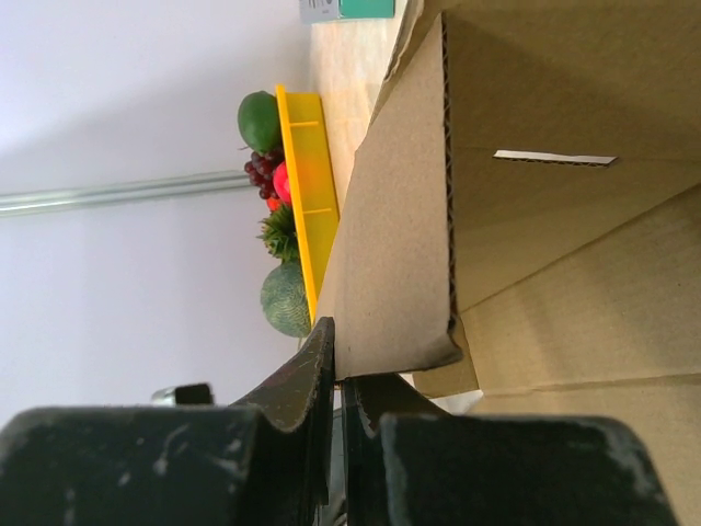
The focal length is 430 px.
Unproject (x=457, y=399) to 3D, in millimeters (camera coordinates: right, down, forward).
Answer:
(72, 90, 290)

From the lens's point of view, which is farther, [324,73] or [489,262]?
[324,73]

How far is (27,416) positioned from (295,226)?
58.4 centimetres

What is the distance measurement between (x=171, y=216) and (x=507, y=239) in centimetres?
83.2

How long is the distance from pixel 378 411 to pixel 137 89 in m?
0.729

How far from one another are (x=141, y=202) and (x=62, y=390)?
14.95 inches

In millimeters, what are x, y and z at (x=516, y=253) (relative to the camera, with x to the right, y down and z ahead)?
(66, -5, 171)

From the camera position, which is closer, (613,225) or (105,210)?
(613,225)

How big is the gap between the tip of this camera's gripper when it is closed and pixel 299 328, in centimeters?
47.8

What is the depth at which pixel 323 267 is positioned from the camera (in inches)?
22.92

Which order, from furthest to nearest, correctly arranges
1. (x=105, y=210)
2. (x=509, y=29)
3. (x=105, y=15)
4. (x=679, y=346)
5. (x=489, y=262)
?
(x=105, y=210), (x=105, y=15), (x=489, y=262), (x=679, y=346), (x=509, y=29)

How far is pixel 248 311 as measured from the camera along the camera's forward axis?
820mm

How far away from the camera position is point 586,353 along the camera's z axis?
0.535ft

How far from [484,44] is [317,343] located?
80mm

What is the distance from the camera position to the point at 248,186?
0.911 meters

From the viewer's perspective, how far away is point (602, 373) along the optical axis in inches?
6.15

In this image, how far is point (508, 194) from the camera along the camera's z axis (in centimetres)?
13.0

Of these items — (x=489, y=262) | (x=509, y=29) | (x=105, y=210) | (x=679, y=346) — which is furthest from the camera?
(x=105, y=210)

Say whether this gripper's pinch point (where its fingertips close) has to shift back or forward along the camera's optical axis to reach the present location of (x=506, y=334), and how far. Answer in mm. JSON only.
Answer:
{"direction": "forward", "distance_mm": 70}

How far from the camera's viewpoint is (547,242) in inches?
6.27

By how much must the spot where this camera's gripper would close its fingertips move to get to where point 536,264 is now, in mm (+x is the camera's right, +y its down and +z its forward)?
(82, -21, 32)

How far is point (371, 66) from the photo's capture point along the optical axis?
14.52 inches

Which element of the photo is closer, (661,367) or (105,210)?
(661,367)

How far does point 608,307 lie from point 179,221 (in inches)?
33.36

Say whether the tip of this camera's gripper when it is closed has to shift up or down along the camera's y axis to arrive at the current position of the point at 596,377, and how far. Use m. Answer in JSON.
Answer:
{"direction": "down", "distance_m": 0.021}

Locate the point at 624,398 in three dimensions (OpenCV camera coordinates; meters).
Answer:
(0.096, 0.046, 0.148)

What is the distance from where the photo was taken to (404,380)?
0.091 meters
